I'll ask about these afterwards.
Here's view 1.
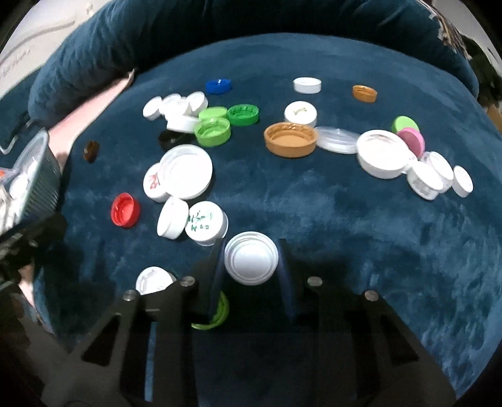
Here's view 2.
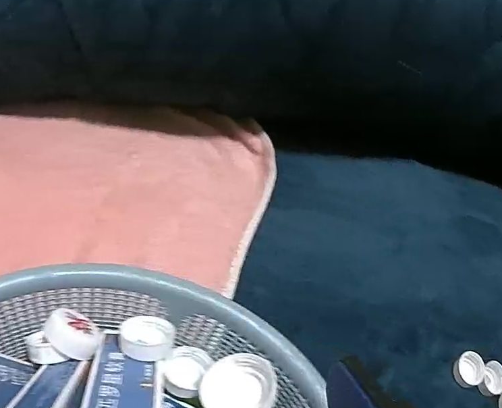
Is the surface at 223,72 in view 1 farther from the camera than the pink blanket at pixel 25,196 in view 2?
no
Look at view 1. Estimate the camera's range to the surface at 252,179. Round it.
5 in
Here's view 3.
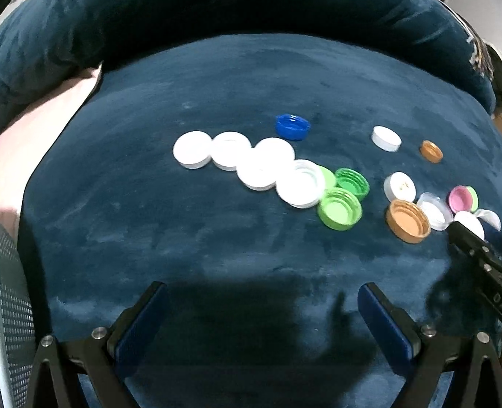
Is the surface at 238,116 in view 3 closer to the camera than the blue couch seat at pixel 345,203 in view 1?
no
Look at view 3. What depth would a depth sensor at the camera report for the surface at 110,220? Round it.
6 in
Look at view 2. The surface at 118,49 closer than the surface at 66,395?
no
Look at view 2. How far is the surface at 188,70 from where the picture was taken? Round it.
17 in
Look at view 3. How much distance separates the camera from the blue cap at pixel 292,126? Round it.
8 in
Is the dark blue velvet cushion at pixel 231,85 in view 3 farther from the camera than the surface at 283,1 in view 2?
no
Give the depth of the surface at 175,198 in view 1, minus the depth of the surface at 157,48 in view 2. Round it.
-11 in
